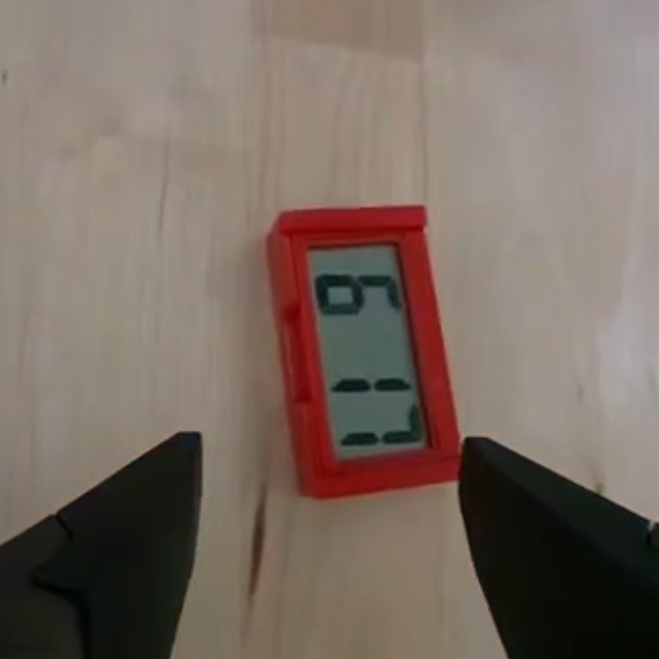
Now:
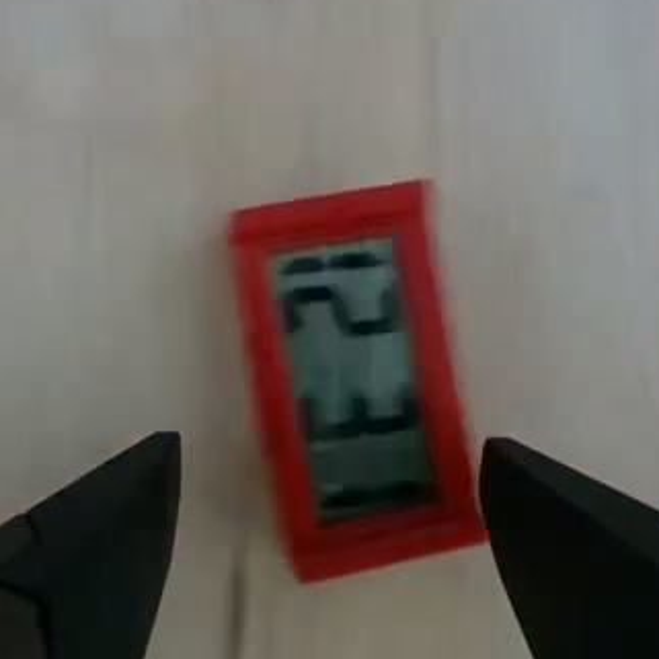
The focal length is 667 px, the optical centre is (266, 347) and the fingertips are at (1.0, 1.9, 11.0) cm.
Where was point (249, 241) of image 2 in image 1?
[293, 235]
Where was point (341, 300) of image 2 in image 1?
[359, 288]
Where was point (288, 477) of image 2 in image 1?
[314, 417]
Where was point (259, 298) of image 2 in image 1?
[298, 279]
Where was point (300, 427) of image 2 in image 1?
[324, 380]
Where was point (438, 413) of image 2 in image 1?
[428, 379]
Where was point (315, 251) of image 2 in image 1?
[341, 249]
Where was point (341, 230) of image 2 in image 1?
[362, 235]
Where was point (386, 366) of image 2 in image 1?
[390, 341]
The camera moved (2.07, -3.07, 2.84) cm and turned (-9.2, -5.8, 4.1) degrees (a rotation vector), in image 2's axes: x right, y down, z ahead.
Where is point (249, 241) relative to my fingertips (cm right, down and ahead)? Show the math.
In image 1: (293, 235)
Lens distortion: small
With the camera's turn undone = (293, 235) rotated by (9.2, 5.8, -4.1) degrees = (351, 115)
Disparity in y = 115 - 241 = -126 px
Pixels from centre = 115 - 347 = -232 px
Depth = (focal length * move down - pixels from centre * move ahead) / disparity = (667 * (-3.07) - (-232) * 2.84) / (-126) = (-2047.69 - (-658.88)) / (-126) = -1388.81 / (-126) = 11.0 cm
Right of the camera = (x - centre x) * depth / focal length = (249 - 266) * 11.0 / 667 = -0.3 cm
Down from the camera = (y - centre y) * depth / focal length = (241 - 347) * 11.0 / 667 = -1.7 cm
From the fingertips = (right, down, depth) - fingertips = (-0.3, -1.7, 11.0) - (1.0, 1.9, 11.0) = (-1.3, -3.6, 0.0) cm
Would the fingertips close on that exact spot? no
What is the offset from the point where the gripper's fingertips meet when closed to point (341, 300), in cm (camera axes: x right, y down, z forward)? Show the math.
In image 1: (359, 288)
Lens distortion: small
With the camera's turn undone = (359, 288) rotated by (9.2, 5.8, -4.1) degrees = (424, 166)
Disparity in y = 166 - 300 = -134 px
Pixels from centre = 166 - 347 = -181 px
Depth = (focal length * move down - pixels from centre * move ahead) / disparity = (667 * (-3.07) - (-181) * 2.84) / (-134) = (-2047.69 - (-514.04)) / (-134) = -1533.65 / (-134) = 11.4 cm
Right of the camera = (x - centre x) * depth / focal length = (341 - 266) * 11.4 / 667 = 1.3 cm
Down from the camera = (y - centre y) * depth / focal length = (300 - 347) * 11.4 / 667 = -0.8 cm
From the fingertips = (right, down, depth) - fingertips = (1.3, -0.8, 11.4) - (1.0, 1.9, 11.0) = (0.3, -2.7, 0.4) cm
Would the fingertips close on that exact spot? no
